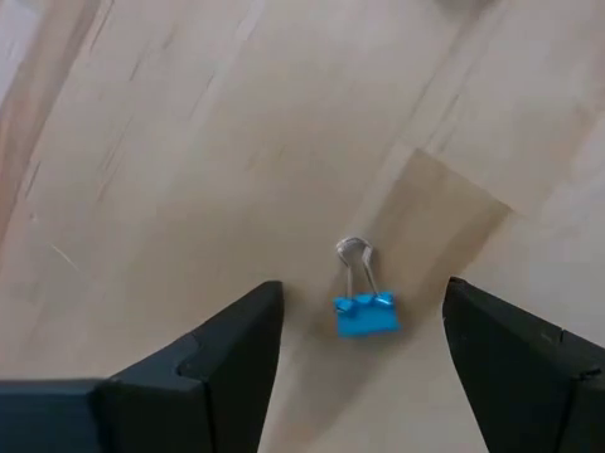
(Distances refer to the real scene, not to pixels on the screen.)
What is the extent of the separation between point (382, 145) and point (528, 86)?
0.132 ft

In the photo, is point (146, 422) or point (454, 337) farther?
point (454, 337)

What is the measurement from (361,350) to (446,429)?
3.6cm

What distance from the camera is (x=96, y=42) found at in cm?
10.2

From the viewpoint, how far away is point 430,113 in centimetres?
10.2

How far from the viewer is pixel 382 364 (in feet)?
0.372

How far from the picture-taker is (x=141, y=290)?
0.112 metres

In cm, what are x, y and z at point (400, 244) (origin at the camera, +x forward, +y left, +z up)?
(10.8, -2.6, -0.5)

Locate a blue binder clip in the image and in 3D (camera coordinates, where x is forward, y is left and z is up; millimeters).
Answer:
(364, 306), at (106, -16, -21)

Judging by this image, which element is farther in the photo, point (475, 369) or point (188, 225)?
point (188, 225)

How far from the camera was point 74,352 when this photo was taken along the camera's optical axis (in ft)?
0.377

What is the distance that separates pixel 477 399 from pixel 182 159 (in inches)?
3.53

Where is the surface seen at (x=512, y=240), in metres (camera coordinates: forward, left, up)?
(0.107, -0.057, -0.004)

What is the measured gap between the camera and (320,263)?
109mm

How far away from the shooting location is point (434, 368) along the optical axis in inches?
4.45

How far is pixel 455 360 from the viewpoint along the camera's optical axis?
0.095 metres

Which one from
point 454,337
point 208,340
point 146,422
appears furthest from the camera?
point 454,337

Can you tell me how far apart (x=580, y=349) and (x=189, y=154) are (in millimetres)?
94
